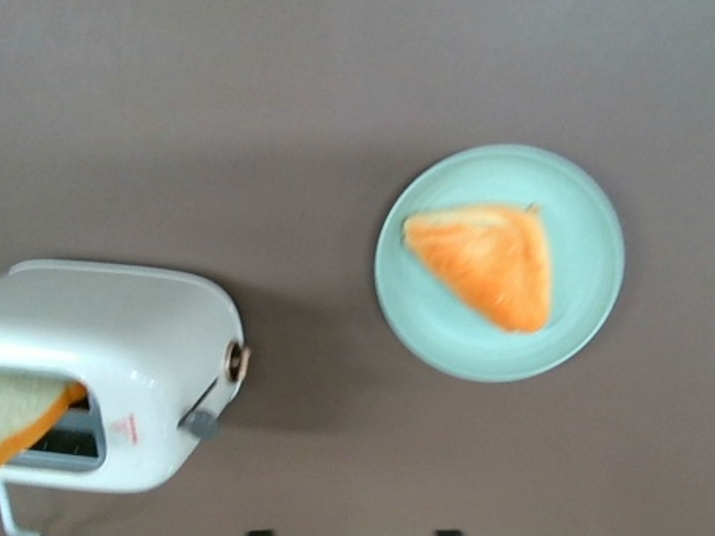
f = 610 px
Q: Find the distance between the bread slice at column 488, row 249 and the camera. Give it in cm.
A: Roughly 47.4 cm.
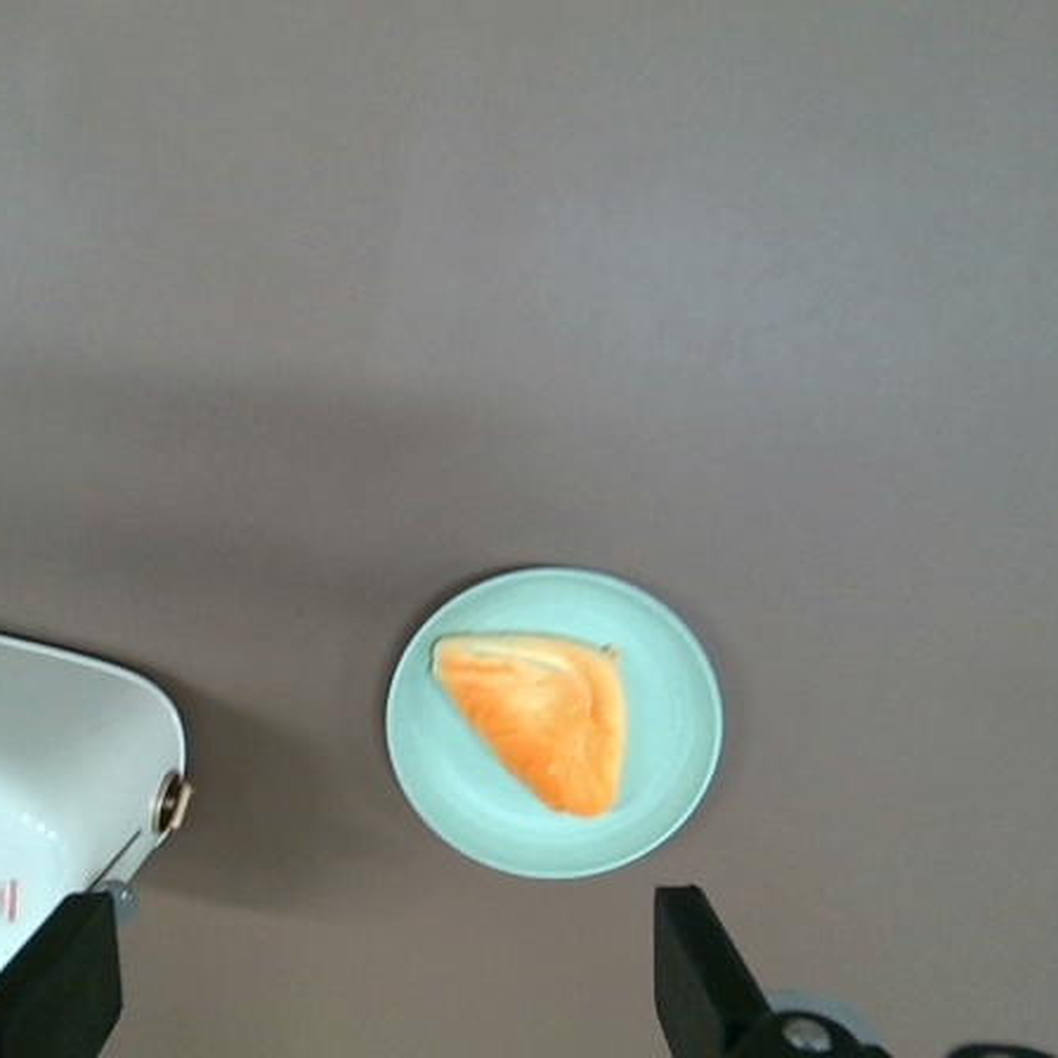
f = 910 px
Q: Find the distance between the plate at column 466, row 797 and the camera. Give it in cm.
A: Roughly 57.9 cm.
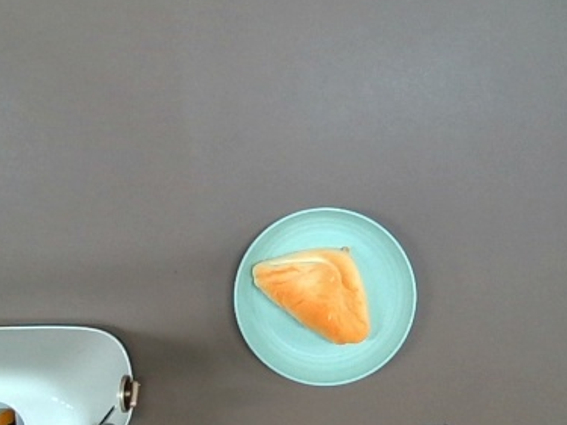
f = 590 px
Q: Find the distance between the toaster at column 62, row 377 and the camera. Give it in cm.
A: Roughly 53.5 cm.
